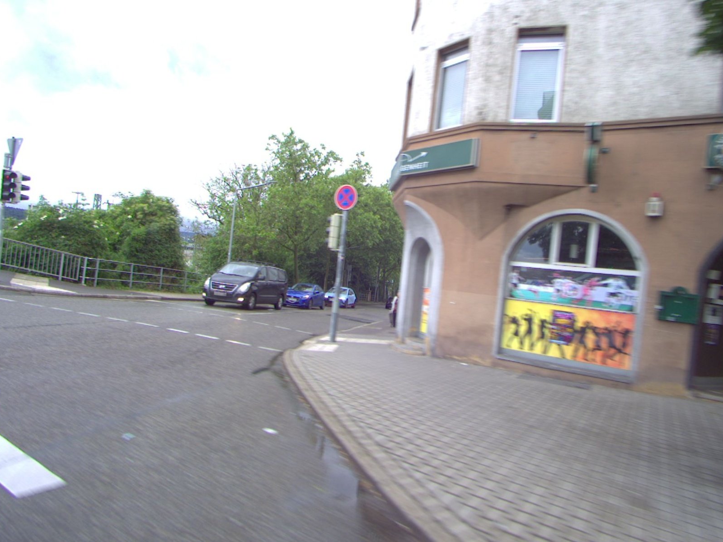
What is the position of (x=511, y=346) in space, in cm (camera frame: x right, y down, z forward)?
(292, 141, 847)

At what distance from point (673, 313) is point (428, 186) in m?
4.95

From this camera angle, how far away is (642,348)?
710 cm

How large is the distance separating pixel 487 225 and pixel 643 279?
285cm

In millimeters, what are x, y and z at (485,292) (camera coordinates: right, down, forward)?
(2454, 420, 8659)

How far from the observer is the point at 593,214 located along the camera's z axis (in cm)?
763

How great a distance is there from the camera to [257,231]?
2516 cm

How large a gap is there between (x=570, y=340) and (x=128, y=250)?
19.1 meters

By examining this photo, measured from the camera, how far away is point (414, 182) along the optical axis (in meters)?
9.61

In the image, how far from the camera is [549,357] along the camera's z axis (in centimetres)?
809

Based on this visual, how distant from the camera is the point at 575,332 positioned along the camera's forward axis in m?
7.87

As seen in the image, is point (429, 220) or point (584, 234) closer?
point (584, 234)

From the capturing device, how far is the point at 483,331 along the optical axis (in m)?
8.65

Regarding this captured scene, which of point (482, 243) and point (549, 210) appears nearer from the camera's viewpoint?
point (549, 210)

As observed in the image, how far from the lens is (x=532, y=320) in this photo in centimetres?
831

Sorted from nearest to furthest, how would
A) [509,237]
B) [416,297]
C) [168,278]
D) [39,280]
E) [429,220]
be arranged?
[509,237], [429,220], [416,297], [39,280], [168,278]

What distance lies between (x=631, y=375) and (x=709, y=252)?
2236 millimetres

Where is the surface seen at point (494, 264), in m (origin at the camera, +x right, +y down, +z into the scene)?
(2.62, -0.12, 8.61)

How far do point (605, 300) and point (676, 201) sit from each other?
1901 millimetres

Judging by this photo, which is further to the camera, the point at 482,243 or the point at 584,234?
the point at 482,243

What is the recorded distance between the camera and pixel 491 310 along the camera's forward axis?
8.57 meters

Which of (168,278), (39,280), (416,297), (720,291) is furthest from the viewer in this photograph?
(168,278)

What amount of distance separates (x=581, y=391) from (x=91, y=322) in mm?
9204
